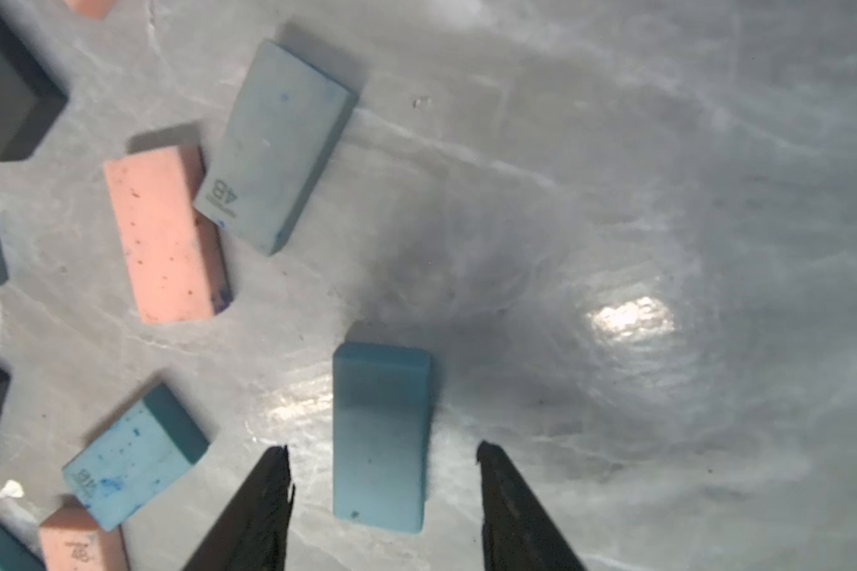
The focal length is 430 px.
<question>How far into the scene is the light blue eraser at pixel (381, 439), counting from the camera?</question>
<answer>11.3 cm</answer>
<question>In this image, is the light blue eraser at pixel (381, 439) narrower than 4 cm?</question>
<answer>Yep</answer>
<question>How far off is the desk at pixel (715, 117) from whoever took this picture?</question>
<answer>9.4 cm</answer>
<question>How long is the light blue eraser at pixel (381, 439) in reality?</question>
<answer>4.7 cm</answer>
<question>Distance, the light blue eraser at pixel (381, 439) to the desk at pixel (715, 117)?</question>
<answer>10.6 cm</answer>
